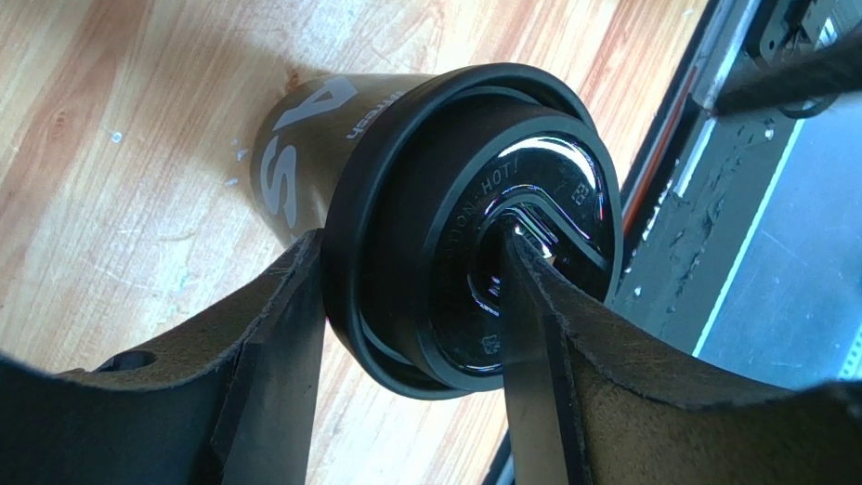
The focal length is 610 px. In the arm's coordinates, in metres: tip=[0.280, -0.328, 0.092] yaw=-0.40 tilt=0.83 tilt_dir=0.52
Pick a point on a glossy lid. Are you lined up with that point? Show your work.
Glossy lid: at (538, 183)
Spot straight below the gripper: (412, 251)
Gap right in the picture ≈ 0.021 m
Gap up in the picture ≈ 0.020 m
Picture right, in the arm's axes = (cos(yaw), sin(yaw)) = (cos(-0.40), sin(-0.40)) = (0.921, -0.389)
Picture up, in the arm's axes = (-sin(yaw), cos(yaw)) = (0.389, 0.921)
Move = gap right × picture right + gap up × picture up = 0.021 × (0.921, -0.389) + 0.020 × (0.389, 0.921) = (0.027, 0.010) m
Goal = tip + move = (0.280, -0.328) + (0.027, 0.010) = (0.307, -0.318) m
Distance to move = √(0.027² + 0.010²) = 0.029 m
Lined up (within 0.02 m)? 0.029 ≥ 0.02, so no
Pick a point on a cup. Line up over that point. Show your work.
Cup: at (302, 148)
Spot straight below the gripper: (412, 251)
Gap right in the picture ≈ -0.013 m
Gap up in the picture ≈ 0.021 m
Picture right, in the arm's axes = (cos(yaw), sin(yaw)) = (cos(-0.40), sin(-0.40)) = (0.921, -0.389)
Picture up, in the arm's axes = (-sin(yaw), cos(yaw)) = (0.389, 0.921)
Move = gap right × picture right + gap up × picture up = -0.013 × (0.921, -0.389) + 0.021 × (0.389, 0.921) = (-0.004, 0.024) m
Goal = tip + move = (0.280, -0.328) + (-0.004, 0.024) = (0.276, -0.304) m
Distance to move = √((-0.004)² + 0.024²) = 0.024 m
Already lined up (within 0.02 m)? 0.024 ≥ 0.02, so no
